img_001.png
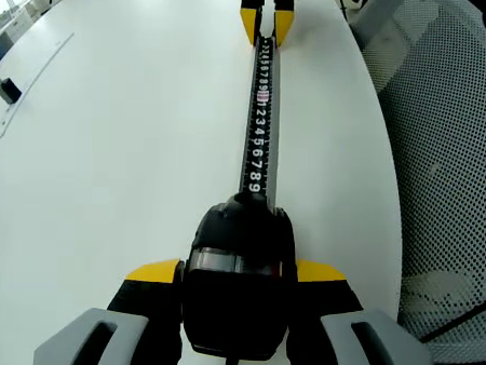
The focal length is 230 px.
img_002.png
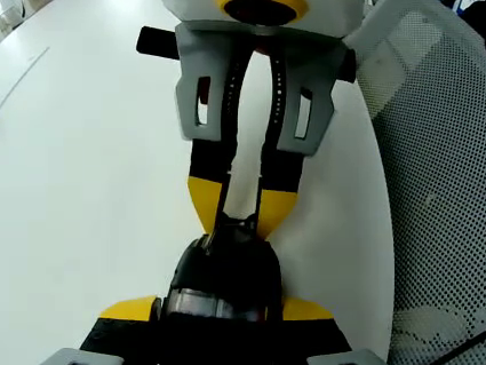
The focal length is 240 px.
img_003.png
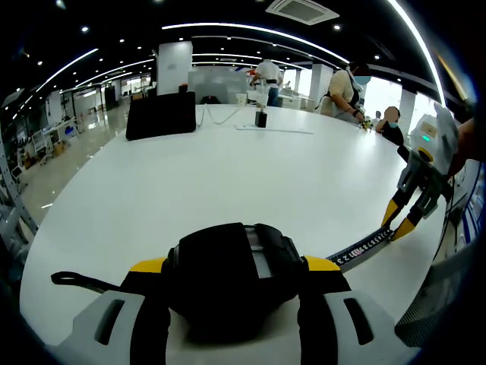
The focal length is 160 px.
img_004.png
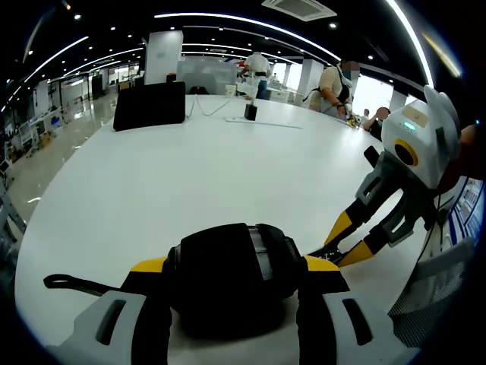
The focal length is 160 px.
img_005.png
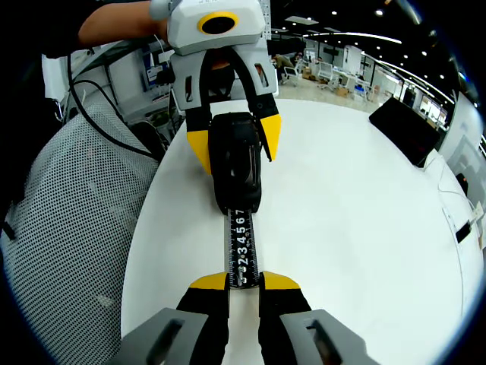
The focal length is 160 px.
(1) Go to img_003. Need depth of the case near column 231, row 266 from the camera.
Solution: 6.5 cm.
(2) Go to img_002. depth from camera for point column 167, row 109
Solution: 23.7 cm.
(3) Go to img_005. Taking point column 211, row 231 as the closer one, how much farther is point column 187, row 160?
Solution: 7.9 cm.
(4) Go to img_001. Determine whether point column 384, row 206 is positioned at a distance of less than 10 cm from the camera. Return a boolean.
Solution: False
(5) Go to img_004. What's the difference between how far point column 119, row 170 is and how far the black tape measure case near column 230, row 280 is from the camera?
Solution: 17.4 cm.
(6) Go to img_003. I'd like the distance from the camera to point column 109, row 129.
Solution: 305.5 cm.
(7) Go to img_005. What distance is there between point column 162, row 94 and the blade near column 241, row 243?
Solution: 138.8 cm.
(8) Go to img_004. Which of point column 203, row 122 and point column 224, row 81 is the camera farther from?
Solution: Point column 224, row 81.
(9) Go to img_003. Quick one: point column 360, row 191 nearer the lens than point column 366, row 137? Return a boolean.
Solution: True
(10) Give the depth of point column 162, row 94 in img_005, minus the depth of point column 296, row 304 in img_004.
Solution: 88.8 cm.
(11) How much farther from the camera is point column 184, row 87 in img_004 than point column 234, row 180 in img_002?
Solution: 21.3 cm.
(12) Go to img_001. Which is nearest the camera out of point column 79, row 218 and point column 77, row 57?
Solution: Point column 79, row 218.
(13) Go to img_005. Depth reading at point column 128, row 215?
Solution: 17.9 cm.
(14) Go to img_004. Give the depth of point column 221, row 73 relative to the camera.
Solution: 101.0 cm.
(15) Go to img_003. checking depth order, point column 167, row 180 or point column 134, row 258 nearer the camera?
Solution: Point column 134, row 258.
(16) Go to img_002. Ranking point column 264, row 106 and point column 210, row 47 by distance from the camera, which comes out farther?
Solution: Point column 264, row 106.
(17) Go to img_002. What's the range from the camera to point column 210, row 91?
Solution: 12.1 cm.
